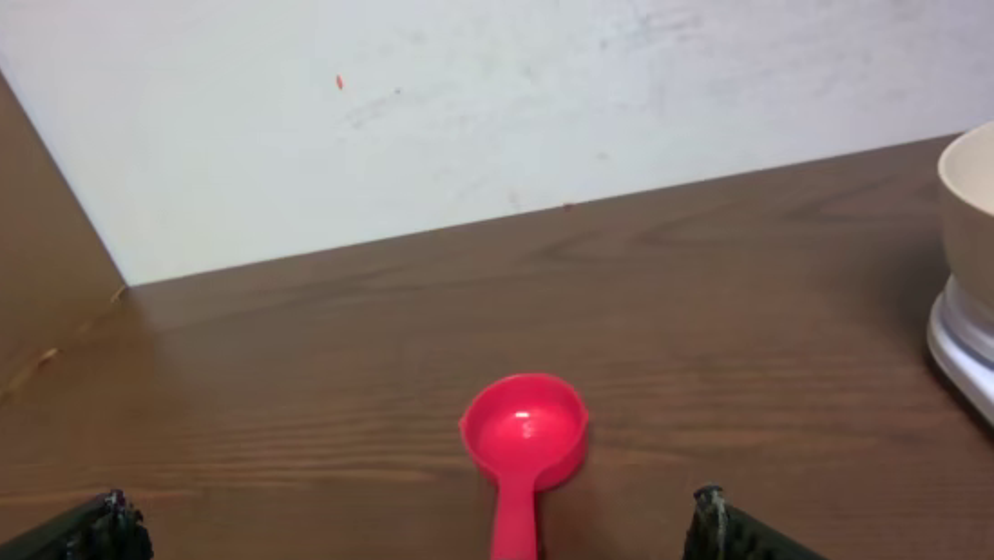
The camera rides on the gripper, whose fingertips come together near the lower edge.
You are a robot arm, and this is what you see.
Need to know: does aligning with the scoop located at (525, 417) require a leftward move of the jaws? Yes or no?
no
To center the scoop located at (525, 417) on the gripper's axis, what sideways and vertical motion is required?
right by 2.4 in / down by 4.7 in
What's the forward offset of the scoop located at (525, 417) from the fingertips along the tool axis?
8.0 in
